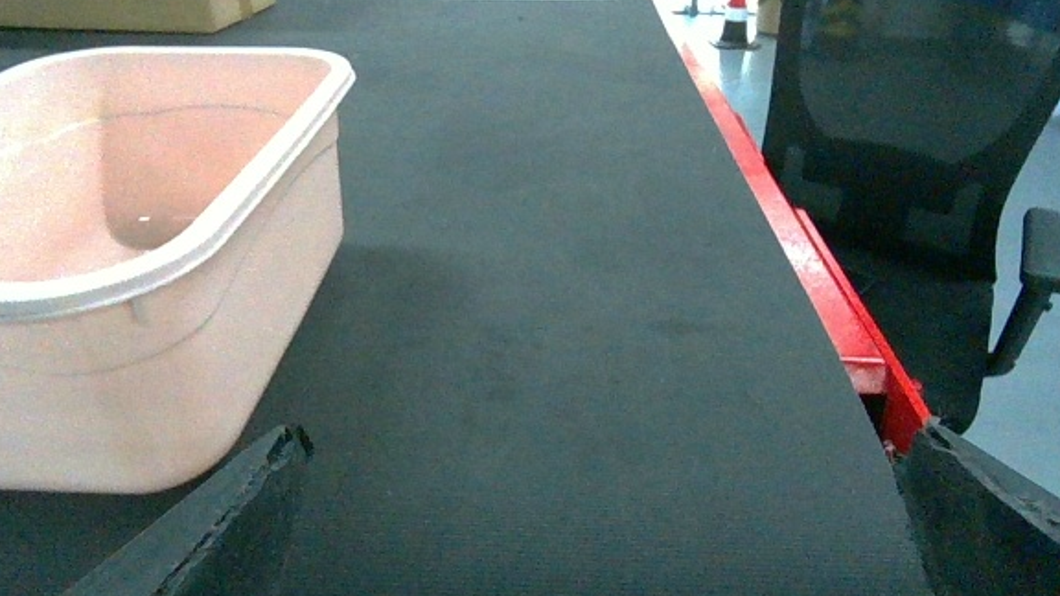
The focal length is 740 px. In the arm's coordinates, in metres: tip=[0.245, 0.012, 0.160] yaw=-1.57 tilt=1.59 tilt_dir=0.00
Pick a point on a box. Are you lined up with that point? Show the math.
Box: pixel (133, 355)
Spot straight below the gripper: below the image
Offset right in the image ≈ -0.177 m
Offset up in the image ≈ 0.170 m
Image right, in the arm's axes = (cos(yaw), sin(yaw)) = (cos(-1.57), sin(-1.57)) = (0.001, -1.000)
Image up, in the arm's axes = (-sin(yaw), cos(yaw)) = (1.000, 0.001)
Move = offset right × image right + offset up × image up = -0.177 × (0.001, -1.000) + 0.170 × (1.000, 0.001) = (0.170, 0.177) m
New position = tip + move = (0.245, 0.012) + (0.170, 0.177) = (0.415, 0.189) m
Distance to move = √(0.170² + 0.177²) = 0.245 m
Lined up (within 0.02 m)? 0.245 ≥ 0.02, so no
